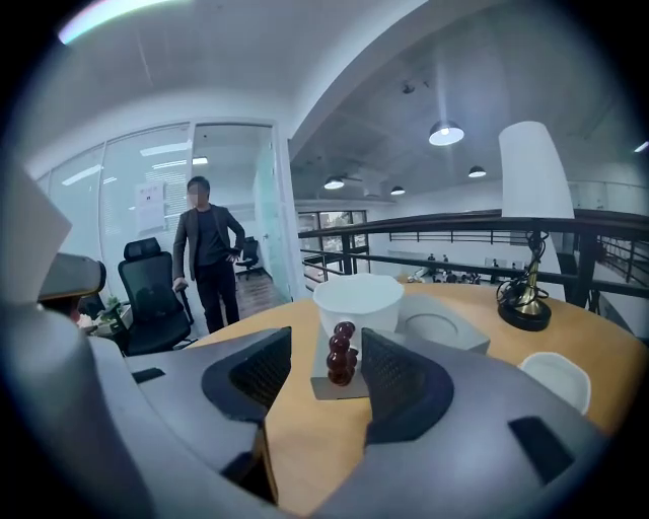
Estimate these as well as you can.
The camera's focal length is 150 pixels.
Of point (299, 212) and point (268, 320), the one with the larger depth is point (299, 212).
Compared with point (280, 202), point (301, 198) is farther from the lens by 2.9 m.
Seen from the camera, of point (389, 150) and point (234, 332) the further one is point (389, 150).
The estimated distance from point (367, 135) to point (280, 202) is 3.1 m.
Seen from the camera, point (367, 135) lies at a depth of 3.0 m.
